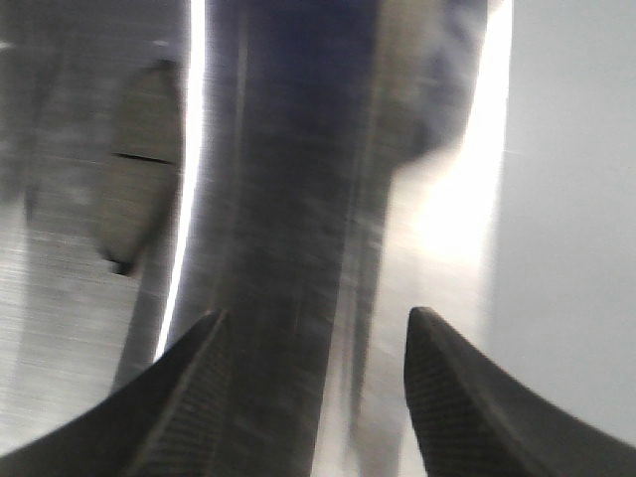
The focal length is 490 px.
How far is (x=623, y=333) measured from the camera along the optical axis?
0.900 m

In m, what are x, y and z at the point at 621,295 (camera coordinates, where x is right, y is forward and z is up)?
(0.550, 0.894, -0.131)

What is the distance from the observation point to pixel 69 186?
10.49 inches

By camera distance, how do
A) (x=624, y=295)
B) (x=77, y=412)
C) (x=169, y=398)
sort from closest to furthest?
(x=169, y=398) → (x=77, y=412) → (x=624, y=295)

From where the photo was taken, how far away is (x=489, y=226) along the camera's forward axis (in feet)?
0.841

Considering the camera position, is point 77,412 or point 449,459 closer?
point 449,459

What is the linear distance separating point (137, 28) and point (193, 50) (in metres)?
0.035

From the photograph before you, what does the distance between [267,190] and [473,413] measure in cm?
19.8

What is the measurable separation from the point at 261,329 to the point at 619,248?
0.860m

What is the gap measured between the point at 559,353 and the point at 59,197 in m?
0.837

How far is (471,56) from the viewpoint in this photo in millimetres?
267

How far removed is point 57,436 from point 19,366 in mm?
229

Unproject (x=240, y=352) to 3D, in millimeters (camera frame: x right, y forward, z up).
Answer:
(-40, 256, -67)

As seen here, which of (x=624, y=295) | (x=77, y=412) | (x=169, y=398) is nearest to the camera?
(x=169, y=398)

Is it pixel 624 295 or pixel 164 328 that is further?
pixel 624 295

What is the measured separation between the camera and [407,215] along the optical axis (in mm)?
258

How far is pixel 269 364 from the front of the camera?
0.838ft

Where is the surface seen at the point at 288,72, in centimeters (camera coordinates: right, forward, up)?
(-1.6, 27.2, 8.4)

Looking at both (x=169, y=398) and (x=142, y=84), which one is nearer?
(x=169, y=398)

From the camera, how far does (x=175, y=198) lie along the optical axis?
0.252 metres

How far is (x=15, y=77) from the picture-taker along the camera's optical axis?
275 mm

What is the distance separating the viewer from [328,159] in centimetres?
26.4

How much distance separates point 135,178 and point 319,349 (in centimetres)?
13.1
